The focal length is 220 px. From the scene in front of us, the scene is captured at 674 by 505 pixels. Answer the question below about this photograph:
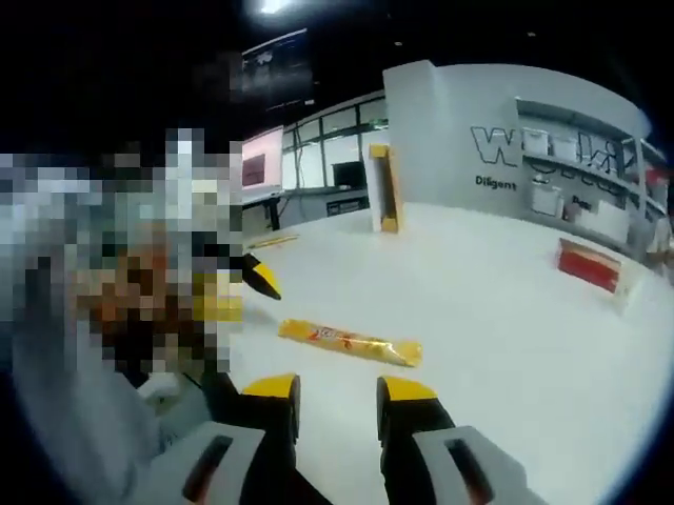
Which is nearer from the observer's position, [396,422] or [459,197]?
[396,422]

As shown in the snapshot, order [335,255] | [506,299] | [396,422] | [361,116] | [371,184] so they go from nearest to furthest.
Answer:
[396,422]
[506,299]
[335,255]
[371,184]
[361,116]

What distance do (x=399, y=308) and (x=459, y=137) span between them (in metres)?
2.69

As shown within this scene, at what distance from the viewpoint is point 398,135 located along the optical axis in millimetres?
2484

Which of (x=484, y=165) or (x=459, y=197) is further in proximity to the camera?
(x=459, y=197)

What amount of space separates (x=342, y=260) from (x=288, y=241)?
0.23 m

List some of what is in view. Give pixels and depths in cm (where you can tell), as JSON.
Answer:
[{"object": "yellow coffee stick", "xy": [349, 342], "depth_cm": 21.0}, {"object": "white table", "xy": [506, 347], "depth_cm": 17.0}, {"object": "red box", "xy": [590, 265]}]

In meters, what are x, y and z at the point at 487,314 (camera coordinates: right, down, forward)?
(0.181, 0.054, 0.227)

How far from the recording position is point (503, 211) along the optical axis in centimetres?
191.2

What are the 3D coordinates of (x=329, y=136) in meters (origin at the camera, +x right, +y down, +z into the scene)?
(-0.218, -2.634, 3.769)

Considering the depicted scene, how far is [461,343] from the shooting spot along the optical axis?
19.3 centimetres

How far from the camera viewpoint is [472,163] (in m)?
1.99

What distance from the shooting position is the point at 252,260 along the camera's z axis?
262 mm

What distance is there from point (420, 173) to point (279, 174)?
7.703 ft

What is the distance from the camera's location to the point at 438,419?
0.215 ft

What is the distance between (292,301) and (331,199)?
2.30 m

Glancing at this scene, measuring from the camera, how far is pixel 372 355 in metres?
0.20

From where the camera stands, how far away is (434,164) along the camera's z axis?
2.33m
